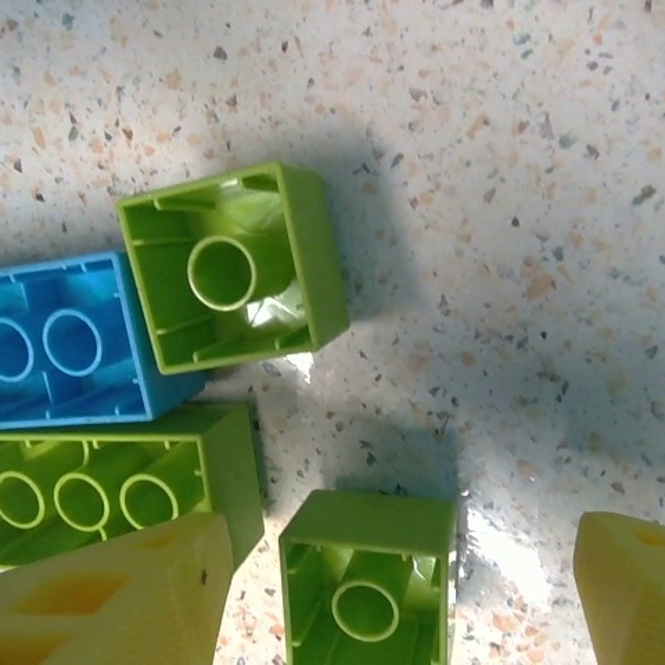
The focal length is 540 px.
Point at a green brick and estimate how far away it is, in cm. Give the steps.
Pixel: (261, 280)
Endpoints: (139, 292), (335, 246)
Apparent size = sqrt((335 - 139)**2 + (292 - 246)**2) = 201 px
Physical size ~ 3.6 cm
Distance = focal length * physical size / apparent size = 540 * 3.6 / 201 = 9.7 cm
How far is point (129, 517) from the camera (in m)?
0.108
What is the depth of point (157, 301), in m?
0.098
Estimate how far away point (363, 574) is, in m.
0.105
